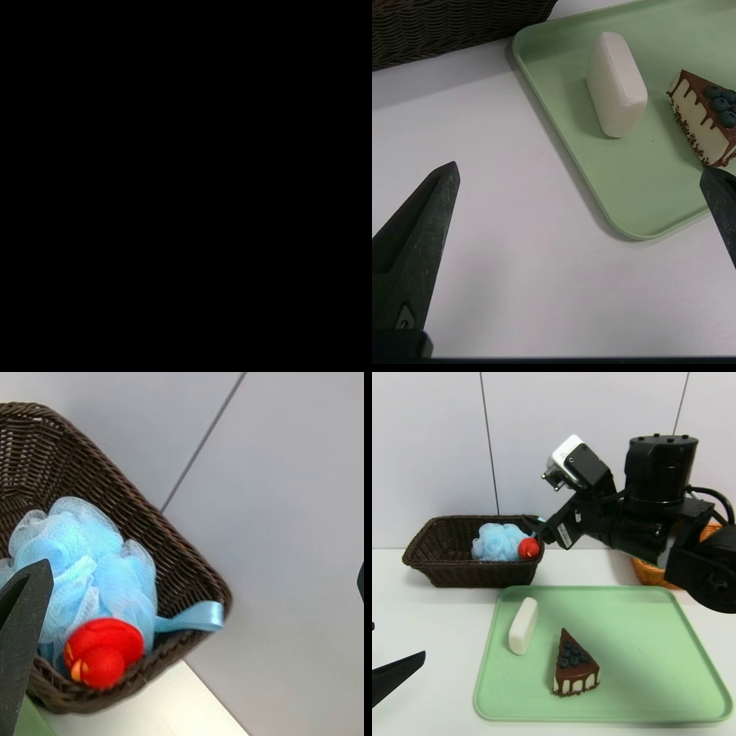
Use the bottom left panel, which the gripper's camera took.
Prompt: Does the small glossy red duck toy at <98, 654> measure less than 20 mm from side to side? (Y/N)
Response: N

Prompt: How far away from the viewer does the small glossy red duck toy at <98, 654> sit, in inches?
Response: 9.6 in

